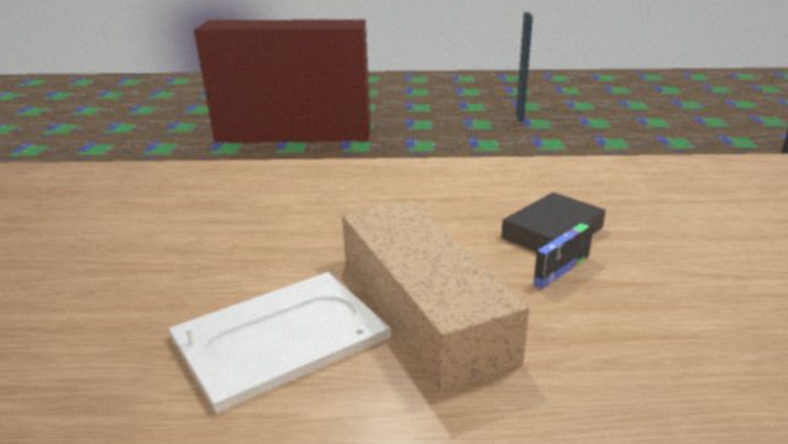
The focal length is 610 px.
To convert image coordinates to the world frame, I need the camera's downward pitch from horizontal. 27°.
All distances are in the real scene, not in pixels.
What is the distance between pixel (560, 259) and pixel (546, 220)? 7.5 cm.
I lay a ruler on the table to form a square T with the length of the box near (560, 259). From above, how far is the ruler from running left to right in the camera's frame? 47°.
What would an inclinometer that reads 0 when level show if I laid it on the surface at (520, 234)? 89°.
